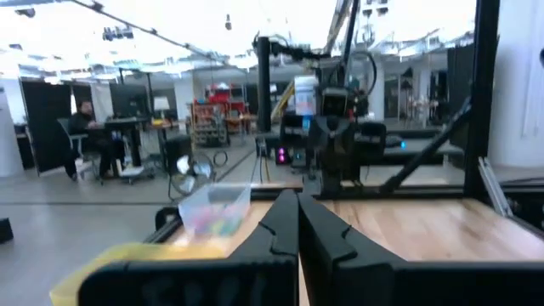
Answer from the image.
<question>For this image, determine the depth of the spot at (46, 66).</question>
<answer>Looks like 3.814m.</answer>
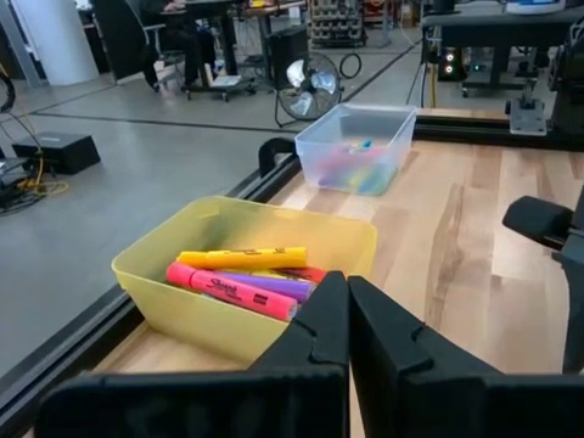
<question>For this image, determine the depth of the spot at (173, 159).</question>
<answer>Looks like 2.966m.</answer>
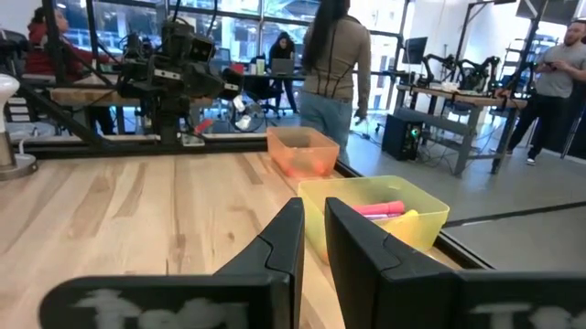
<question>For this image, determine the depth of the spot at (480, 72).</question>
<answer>Looks like 3.362m.</answer>
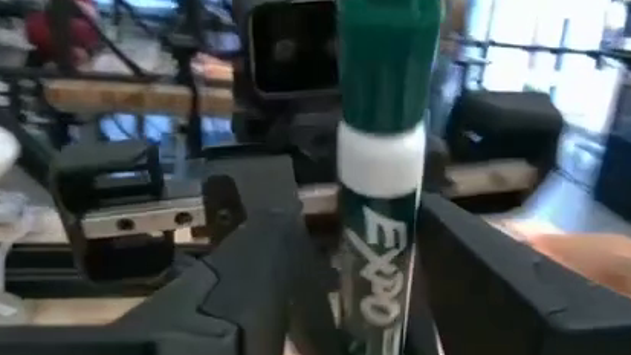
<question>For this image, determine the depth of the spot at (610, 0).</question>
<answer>Looks like 4.239m.</answer>
